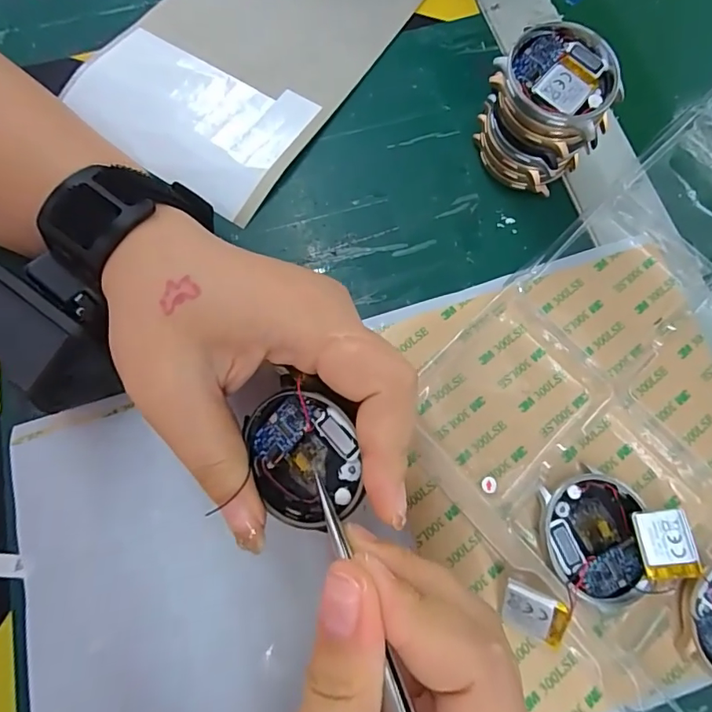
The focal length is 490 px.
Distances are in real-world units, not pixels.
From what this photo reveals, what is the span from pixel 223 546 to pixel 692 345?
0.710ft

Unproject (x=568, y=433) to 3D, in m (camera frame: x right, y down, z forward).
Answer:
(0.092, 0.031, 0.211)

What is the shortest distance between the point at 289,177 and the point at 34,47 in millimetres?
168

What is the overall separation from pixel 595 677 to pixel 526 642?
2.7 centimetres

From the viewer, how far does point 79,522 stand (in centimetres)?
22.2

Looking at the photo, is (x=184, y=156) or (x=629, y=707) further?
(x=184, y=156)

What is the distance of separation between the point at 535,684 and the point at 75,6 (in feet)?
1.316

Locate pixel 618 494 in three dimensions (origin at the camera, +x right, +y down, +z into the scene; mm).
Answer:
(105, 53, 199)

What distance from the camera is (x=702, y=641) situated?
0.190m

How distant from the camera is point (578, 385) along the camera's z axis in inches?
8.42

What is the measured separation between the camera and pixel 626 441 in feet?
0.685

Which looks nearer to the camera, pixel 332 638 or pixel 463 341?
pixel 332 638

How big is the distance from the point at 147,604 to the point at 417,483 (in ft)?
0.365

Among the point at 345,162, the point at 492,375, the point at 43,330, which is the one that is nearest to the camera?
the point at 43,330

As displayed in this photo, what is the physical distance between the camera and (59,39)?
10.49 inches

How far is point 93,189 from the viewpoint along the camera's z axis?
18.1 centimetres

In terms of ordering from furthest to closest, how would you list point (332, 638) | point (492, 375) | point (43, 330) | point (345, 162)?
point (345, 162)
point (492, 375)
point (43, 330)
point (332, 638)

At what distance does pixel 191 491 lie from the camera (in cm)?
21.5

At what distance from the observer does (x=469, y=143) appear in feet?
0.783

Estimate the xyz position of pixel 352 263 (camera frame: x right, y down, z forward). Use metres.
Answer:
(-0.001, -0.047, 0.233)

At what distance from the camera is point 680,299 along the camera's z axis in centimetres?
21.6

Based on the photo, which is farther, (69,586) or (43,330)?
(69,586)

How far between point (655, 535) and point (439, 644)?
10.4 cm
